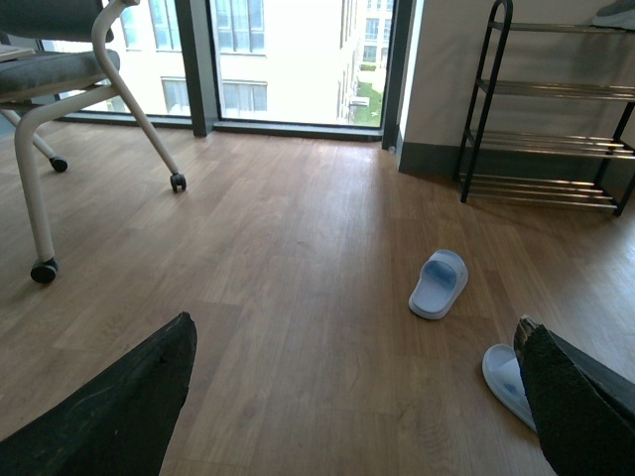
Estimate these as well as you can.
1. distance the surface at x=358, y=151 and the surface at x=558, y=435
Somewhere around 171.7 centimeters.
2. farther from camera: the surface at x=165, y=327 or the surface at x=87, y=215?
I think the surface at x=87, y=215.
3. How far back from the lens is the surface at x=609, y=148?
Roughly 129.6 centimeters.
4. Which lies at a shorter distance from the camera: the surface at x=358, y=151 or the surface at x=202, y=253?
The surface at x=202, y=253 is nearer the lens.
5. I need to know if the surface at x=381, y=249 is closer than 50 centimeters to the camera.
no
6. Find the depth of the surface at x=558, y=435.
8.3 centimeters, roughly.
7. Distance between the surface at x=165, y=327 and the surface at x=609, y=148 please
They're about 160.2 centimeters apart.
